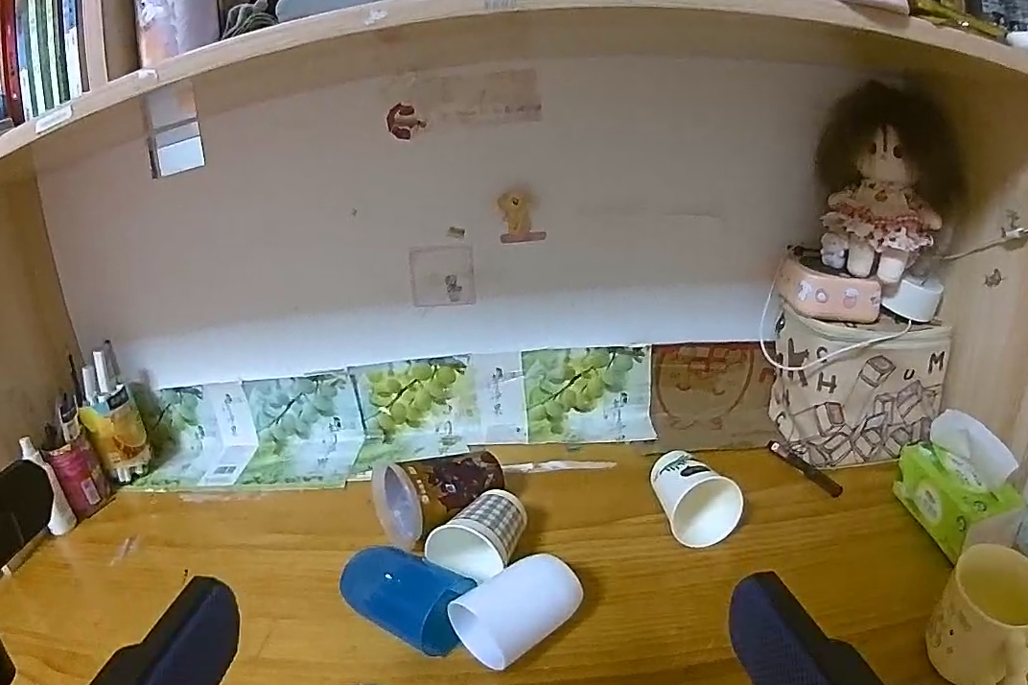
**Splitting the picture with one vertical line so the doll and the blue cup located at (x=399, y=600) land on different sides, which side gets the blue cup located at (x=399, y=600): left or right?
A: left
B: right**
A

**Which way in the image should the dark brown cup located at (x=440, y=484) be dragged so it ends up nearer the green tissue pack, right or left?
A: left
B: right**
B

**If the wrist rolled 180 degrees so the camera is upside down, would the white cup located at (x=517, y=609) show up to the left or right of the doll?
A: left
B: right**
B

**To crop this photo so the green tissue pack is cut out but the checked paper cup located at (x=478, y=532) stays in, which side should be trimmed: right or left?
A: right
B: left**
A

